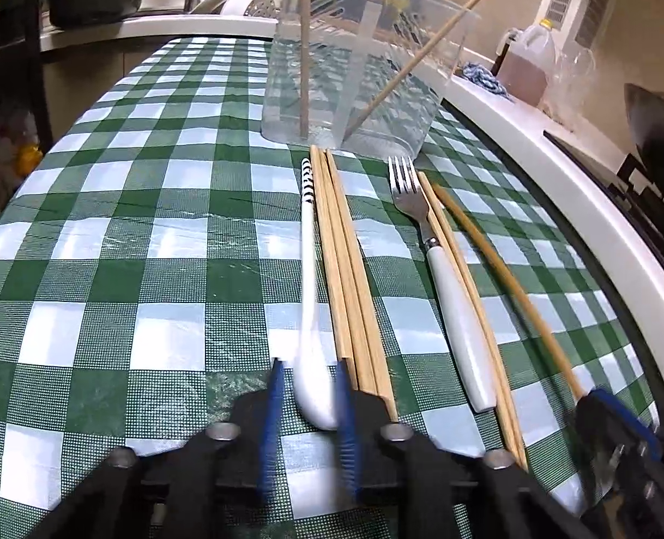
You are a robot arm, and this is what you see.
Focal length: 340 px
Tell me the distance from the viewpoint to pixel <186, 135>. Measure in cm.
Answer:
The depth is 23.7cm.
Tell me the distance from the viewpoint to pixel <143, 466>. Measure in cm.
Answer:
The depth is 6.2cm.
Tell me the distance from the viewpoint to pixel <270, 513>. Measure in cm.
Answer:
The depth is 9.0cm.
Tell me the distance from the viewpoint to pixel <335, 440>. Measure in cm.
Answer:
The depth is 11.4cm.
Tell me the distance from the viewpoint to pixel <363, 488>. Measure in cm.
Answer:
The depth is 6.3cm.
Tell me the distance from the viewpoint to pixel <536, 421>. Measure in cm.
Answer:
The depth is 14.0cm.
